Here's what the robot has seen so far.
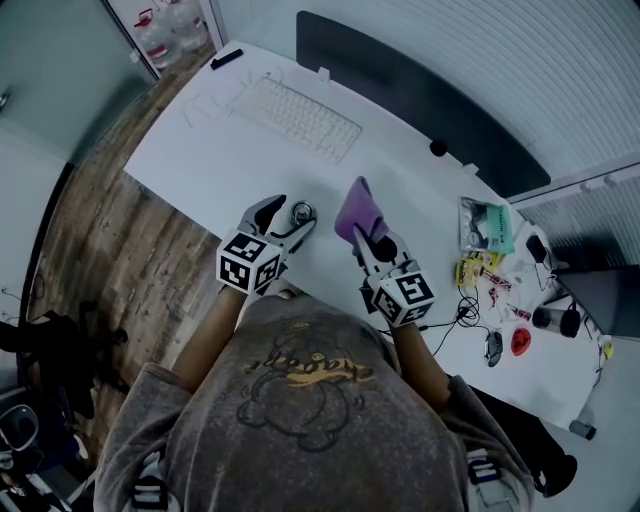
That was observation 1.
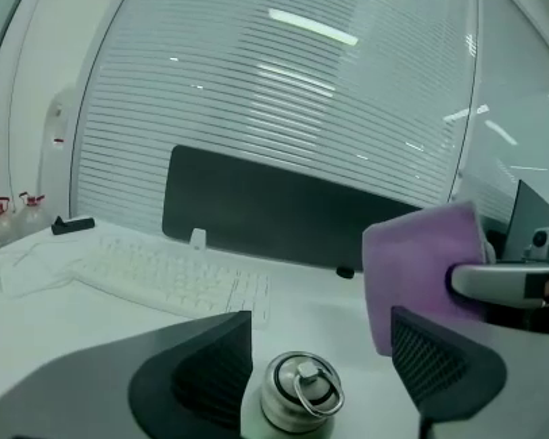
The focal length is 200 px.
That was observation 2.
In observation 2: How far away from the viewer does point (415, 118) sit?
50 centimeters.
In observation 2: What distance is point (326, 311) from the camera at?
39 centimeters.
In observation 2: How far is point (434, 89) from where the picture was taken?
47 centimeters.
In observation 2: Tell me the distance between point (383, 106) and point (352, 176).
24 centimeters.
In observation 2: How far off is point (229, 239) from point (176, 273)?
19 centimeters.
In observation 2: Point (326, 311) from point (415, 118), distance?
63 centimeters.
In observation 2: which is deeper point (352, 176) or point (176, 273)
Point (352, 176).
